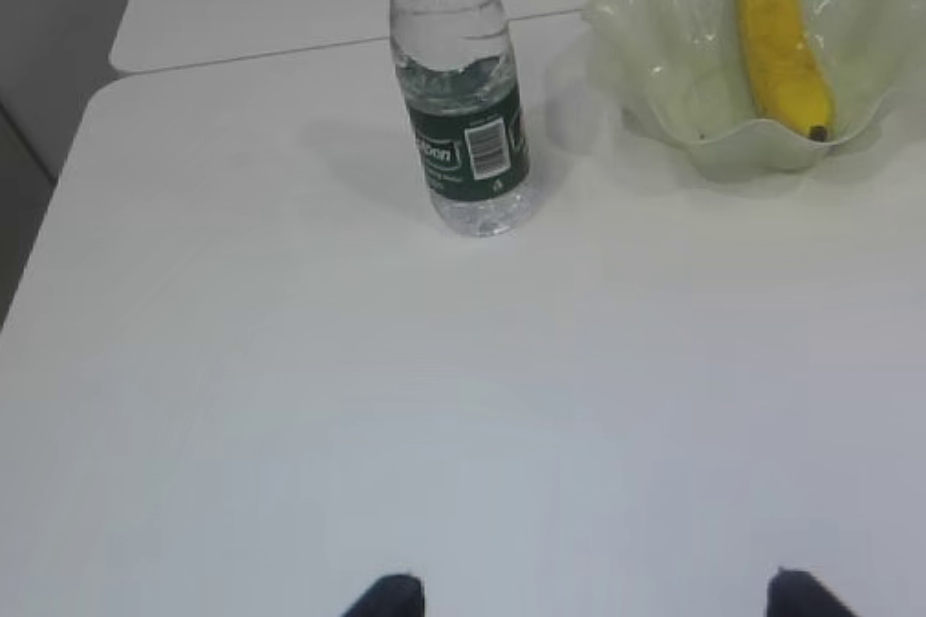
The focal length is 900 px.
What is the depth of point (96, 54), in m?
1.25
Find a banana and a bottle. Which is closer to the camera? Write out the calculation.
Banana: at (787, 83), depth ≈ 51.0 cm
Bottle: at (451, 35), depth ≈ 42.6 cm
Depths: 42.6 < 51.0
Answer: bottle
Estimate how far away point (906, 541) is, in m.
0.37
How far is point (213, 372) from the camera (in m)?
0.47
